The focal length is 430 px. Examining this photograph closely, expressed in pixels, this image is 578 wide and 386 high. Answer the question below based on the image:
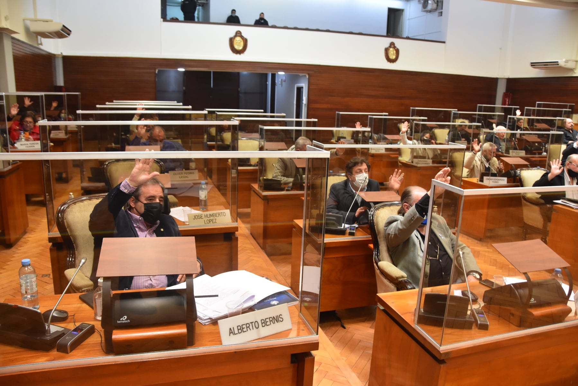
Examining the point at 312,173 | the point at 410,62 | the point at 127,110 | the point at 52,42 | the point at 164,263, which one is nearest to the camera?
the point at 164,263

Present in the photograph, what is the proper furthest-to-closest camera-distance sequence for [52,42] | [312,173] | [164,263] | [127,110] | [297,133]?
[52,42] → [127,110] → [297,133] → [312,173] → [164,263]

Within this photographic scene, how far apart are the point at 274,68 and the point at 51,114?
5476 millimetres

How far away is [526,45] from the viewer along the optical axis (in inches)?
509

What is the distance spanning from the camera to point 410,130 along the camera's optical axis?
399 inches

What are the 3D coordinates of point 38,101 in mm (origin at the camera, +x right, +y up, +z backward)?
(-3705, 1359, -6422)

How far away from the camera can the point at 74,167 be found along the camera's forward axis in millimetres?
1894

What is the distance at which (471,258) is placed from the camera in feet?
5.38

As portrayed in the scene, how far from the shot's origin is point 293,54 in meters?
11.3

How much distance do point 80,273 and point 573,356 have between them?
218 cm

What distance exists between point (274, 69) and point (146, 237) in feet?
33.9

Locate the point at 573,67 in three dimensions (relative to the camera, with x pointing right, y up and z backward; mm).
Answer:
(7650, 3386, -11672)

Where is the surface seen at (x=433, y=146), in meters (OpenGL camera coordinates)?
(1.25, 0.40, -3.75)

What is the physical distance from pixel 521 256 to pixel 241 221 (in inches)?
67.0

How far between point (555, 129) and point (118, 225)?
8.89 m

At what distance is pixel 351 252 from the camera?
305cm

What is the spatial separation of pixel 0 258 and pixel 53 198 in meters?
0.62

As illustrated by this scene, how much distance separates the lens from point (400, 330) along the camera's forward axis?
1895 mm

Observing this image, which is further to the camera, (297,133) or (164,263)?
(297,133)

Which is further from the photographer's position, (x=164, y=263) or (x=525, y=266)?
(x=525, y=266)

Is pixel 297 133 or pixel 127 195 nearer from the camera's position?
pixel 127 195

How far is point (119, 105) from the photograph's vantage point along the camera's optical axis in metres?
6.54

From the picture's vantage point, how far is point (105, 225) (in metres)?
1.67
